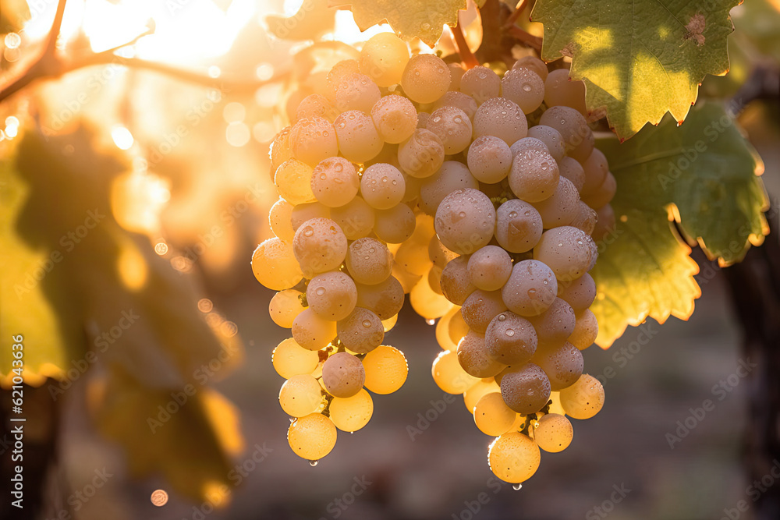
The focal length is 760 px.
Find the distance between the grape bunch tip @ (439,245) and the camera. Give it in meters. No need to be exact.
0.22m
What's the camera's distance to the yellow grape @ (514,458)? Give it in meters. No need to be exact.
0.20m
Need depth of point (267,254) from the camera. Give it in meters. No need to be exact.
0.21m
